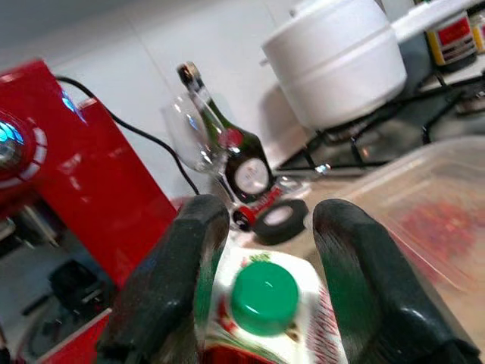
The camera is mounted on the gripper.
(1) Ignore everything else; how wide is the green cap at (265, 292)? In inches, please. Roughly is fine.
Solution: 1 in
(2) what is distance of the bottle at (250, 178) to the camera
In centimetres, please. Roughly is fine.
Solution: 49 cm
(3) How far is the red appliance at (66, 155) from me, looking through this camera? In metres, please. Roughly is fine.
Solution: 0.29 m
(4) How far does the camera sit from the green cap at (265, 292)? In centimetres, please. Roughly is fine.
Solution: 11 cm
